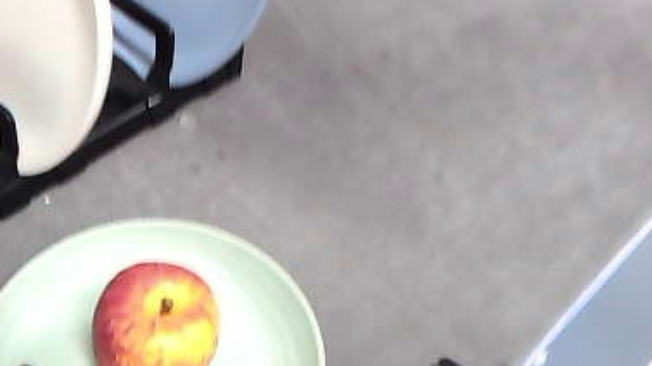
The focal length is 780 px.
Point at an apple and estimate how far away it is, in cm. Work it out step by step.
Location: (154, 325)
Endpoints: (92, 331), (217, 331)
Size in the image = 217 - 92 = 125 px
True size ≈ 6.7 cm
Distance = focal length × true size / size in the image = 780 × 6.7 / 125 = 41.8 cm
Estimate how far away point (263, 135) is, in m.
0.601
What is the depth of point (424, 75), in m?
0.658
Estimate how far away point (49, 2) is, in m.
0.501
